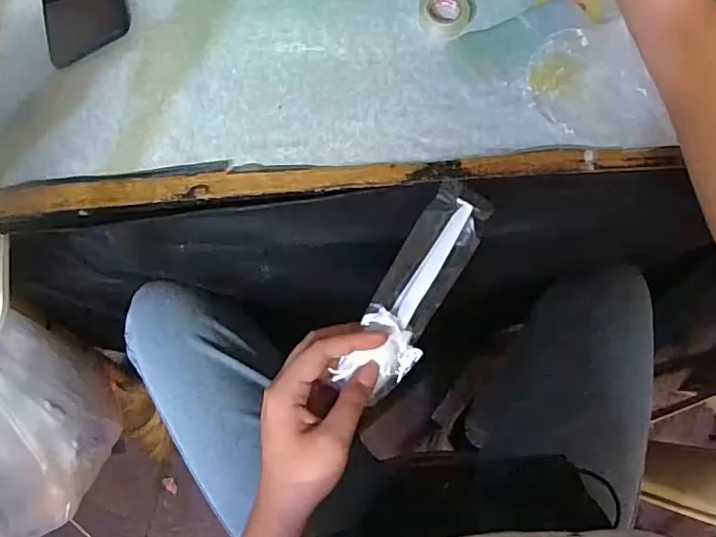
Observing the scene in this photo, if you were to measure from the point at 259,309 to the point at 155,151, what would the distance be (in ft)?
0.794

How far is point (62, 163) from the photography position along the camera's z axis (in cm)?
42.6

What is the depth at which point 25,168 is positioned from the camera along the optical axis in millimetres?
428

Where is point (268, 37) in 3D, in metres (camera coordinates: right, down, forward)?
(-0.078, -0.185, 0.442)

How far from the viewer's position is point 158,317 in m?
0.558

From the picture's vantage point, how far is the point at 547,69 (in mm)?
397

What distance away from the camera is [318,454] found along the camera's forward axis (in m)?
0.354

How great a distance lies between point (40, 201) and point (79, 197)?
40 millimetres

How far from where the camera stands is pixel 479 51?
1.415 feet

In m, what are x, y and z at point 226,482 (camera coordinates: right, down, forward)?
(-0.133, 0.206, 0.526)

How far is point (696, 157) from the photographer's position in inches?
10.43

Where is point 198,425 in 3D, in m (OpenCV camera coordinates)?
(-0.156, 0.149, 0.525)

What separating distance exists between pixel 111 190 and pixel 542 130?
339 mm

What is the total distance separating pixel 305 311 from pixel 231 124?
0.773ft

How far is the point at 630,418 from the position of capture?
568 millimetres

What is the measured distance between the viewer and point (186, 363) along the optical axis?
1.742 ft
